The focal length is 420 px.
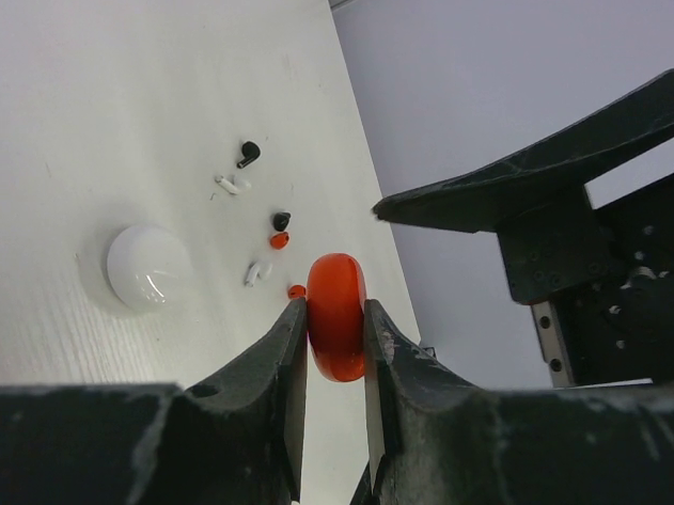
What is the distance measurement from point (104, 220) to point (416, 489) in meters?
0.215

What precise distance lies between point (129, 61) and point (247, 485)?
0.933ft

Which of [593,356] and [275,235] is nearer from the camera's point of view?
[593,356]

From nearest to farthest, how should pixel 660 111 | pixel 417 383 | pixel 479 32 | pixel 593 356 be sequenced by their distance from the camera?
pixel 417 383, pixel 660 111, pixel 593 356, pixel 479 32

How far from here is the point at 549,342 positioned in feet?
0.632

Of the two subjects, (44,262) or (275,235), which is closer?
(44,262)

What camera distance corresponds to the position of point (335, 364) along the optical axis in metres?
0.145

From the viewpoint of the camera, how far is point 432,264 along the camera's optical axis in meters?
0.842

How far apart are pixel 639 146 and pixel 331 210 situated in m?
0.396

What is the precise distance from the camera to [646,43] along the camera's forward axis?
0.653 metres

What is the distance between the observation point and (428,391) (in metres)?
0.072

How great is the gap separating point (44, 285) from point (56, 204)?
0.132ft

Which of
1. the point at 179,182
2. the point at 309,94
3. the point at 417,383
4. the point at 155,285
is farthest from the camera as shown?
the point at 309,94

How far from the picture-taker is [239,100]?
38.1 centimetres

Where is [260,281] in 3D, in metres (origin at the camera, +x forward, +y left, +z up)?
(0.344, 0.063, -0.024)

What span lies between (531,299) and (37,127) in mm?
249

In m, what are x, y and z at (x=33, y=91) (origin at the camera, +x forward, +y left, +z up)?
(0.201, 0.147, 0.078)

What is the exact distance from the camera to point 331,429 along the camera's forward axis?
1.303ft

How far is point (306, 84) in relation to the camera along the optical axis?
1.807 feet

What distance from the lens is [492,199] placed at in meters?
0.178

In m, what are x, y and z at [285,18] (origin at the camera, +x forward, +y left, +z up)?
(0.536, 0.066, 0.303)

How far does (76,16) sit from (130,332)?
0.591 feet

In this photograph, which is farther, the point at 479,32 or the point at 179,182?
the point at 479,32
